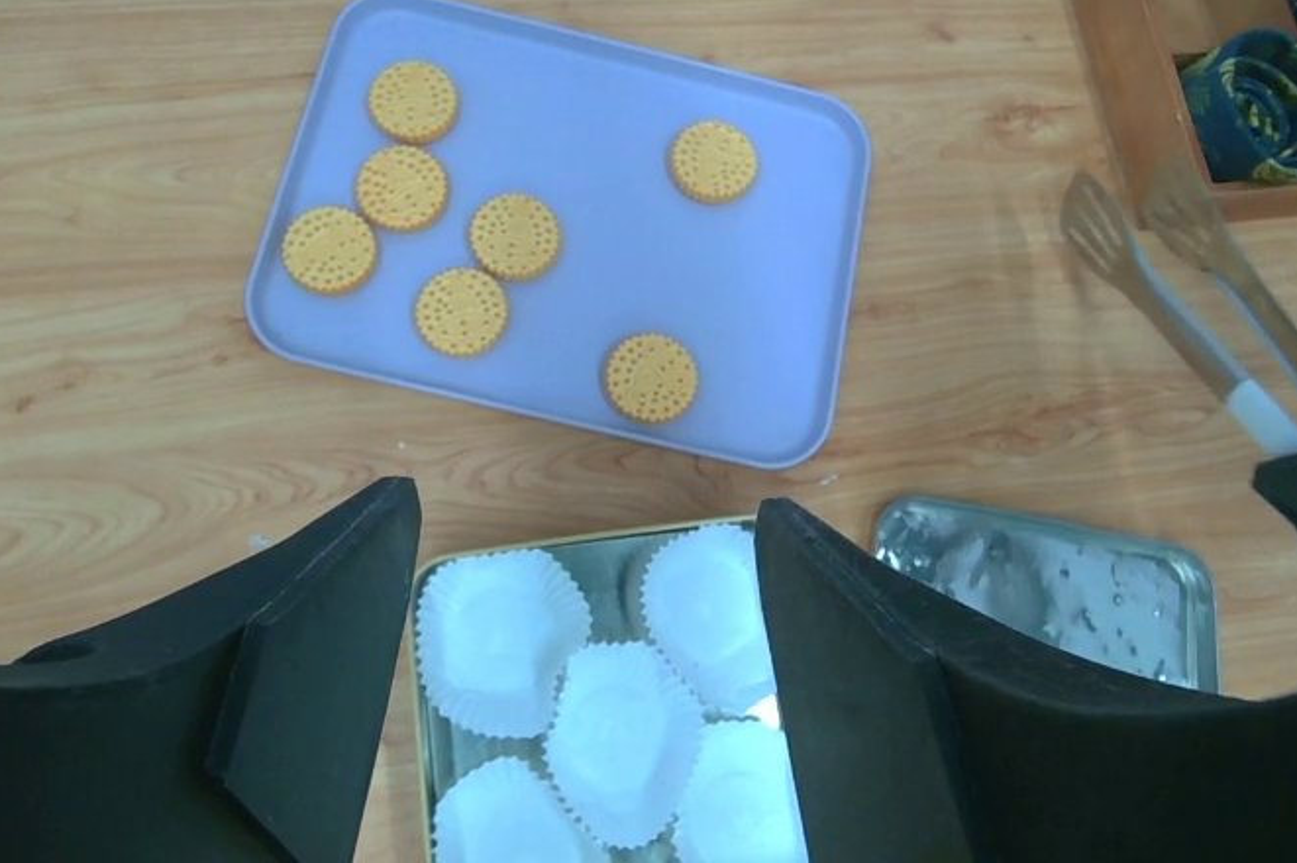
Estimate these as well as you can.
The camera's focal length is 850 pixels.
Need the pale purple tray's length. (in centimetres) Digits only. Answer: 31.2
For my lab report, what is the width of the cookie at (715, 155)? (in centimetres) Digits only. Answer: 4.8
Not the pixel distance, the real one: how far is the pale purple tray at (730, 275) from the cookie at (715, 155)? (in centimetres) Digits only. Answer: 6.8
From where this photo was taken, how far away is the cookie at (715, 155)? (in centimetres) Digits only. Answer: 47.1
